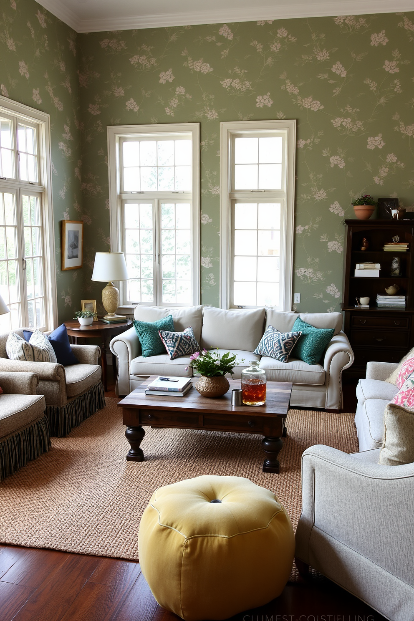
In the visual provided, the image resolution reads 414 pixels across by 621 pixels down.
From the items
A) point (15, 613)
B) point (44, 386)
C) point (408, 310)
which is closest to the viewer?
point (15, 613)

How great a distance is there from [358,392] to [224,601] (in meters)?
2.13

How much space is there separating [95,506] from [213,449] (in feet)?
3.53

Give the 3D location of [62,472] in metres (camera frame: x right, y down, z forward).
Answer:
(-0.98, 1.10, 3.37)

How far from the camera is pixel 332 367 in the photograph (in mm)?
4453

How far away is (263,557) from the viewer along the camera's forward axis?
1.98m

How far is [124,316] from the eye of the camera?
5.52 meters

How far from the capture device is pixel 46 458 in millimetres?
3584

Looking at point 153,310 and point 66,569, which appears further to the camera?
point 153,310

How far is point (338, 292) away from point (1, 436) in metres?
3.72

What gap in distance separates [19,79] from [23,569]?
4033 millimetres

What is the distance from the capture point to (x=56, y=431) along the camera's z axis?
13.0 feet

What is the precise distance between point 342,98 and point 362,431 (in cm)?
360

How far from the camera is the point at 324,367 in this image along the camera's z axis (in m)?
4.51

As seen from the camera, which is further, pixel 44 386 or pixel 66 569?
pixel 44 386

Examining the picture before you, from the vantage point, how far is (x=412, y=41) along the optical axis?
16.3 ft

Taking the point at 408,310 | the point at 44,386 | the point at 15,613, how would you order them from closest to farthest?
the point at 15,613
the point at 44,386
the point at 408,310

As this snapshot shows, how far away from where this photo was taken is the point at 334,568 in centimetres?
209

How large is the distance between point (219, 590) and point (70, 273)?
4.31 metres

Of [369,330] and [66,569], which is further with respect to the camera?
[369,330]

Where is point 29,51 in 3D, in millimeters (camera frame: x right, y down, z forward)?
(-1661, -2413, 4617)

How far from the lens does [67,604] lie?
7.05 feet

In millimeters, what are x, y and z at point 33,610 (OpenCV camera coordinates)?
(-742, 1282, 2111)
